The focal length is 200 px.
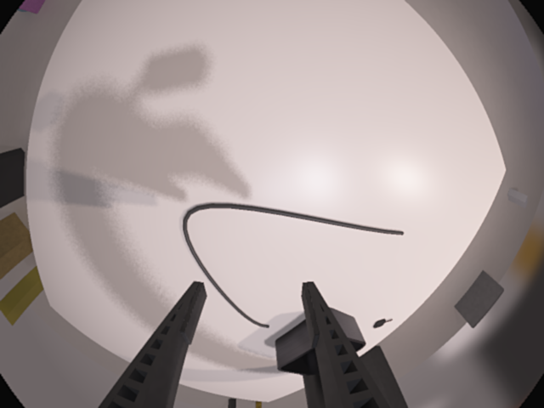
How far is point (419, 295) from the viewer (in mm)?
293

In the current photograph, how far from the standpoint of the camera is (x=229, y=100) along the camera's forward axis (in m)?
0.169

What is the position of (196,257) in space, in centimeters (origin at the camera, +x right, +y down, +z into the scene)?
(-8.9, 6.3, 22.0)

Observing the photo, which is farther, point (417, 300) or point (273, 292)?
point (417, 300)

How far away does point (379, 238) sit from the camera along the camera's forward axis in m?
0.232

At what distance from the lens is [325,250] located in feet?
0.761

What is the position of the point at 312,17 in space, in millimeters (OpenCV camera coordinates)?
(42, -193, 139)

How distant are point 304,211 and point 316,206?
14 millimetres

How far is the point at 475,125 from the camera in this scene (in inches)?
7.13

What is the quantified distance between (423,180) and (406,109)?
0.315ft

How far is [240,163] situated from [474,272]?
2.811m

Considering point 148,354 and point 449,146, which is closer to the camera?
point 148,354

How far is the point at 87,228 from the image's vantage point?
20.3cm

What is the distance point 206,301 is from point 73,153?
28.4 cm

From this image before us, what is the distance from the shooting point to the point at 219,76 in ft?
0.523

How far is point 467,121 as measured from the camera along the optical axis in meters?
0.179

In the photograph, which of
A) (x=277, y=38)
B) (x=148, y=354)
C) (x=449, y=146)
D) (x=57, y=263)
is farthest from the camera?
(x=57, y=263)

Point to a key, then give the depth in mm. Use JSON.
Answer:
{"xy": [381, 323], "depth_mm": 304}

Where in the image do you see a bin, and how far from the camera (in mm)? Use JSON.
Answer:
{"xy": [301, 345], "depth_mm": 243}
